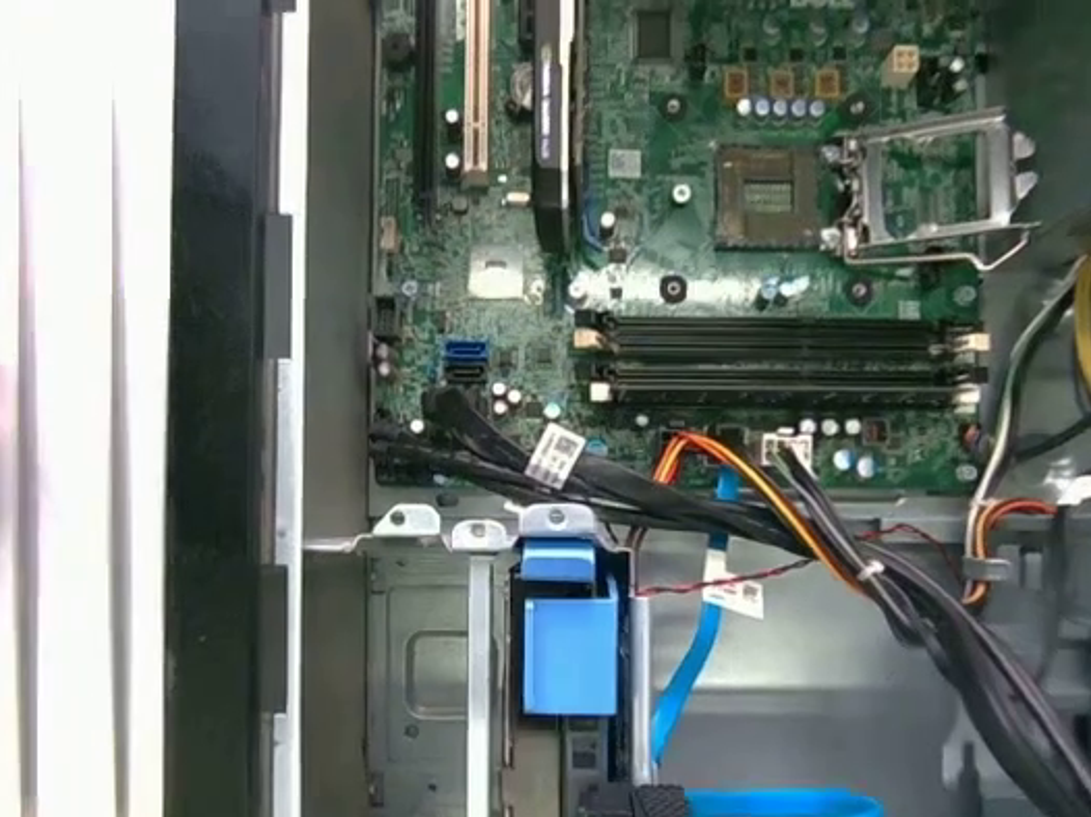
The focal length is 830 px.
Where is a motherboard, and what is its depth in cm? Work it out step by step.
Position in the image: (751, 231)
Endpoints: (376, 246), (944, 246)
Size in the image = 944 - 376 = 568 px
Real size ≈ 22.7 cm
Depth = focal length · real size / size in the image = 830 · 22.7 / 568 = 33.2 cm
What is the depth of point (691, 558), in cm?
34.2
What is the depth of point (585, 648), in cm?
18.9
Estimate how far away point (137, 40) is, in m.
0.353
